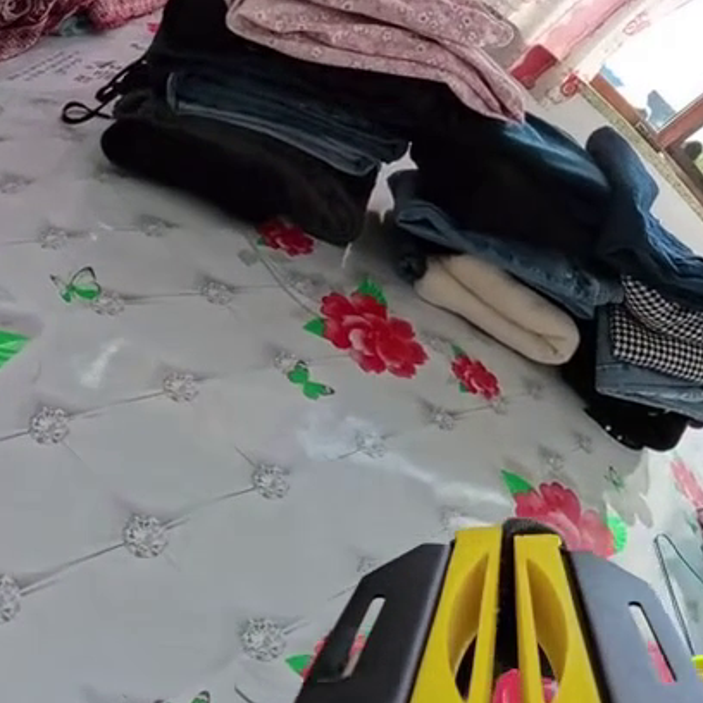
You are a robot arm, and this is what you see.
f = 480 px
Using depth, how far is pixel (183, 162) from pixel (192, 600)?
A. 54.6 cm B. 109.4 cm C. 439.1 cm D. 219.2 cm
A.
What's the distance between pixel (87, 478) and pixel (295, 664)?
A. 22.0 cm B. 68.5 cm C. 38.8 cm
A.
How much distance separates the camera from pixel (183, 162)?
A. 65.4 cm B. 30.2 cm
A.
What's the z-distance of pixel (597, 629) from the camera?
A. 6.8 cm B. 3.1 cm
A.
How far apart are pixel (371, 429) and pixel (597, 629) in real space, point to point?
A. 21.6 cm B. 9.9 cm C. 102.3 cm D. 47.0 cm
D.
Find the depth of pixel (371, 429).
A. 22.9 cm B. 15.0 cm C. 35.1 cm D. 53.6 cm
D.
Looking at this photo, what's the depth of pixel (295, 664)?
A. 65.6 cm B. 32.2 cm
B.
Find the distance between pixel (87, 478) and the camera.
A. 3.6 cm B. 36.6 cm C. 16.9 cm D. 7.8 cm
B.
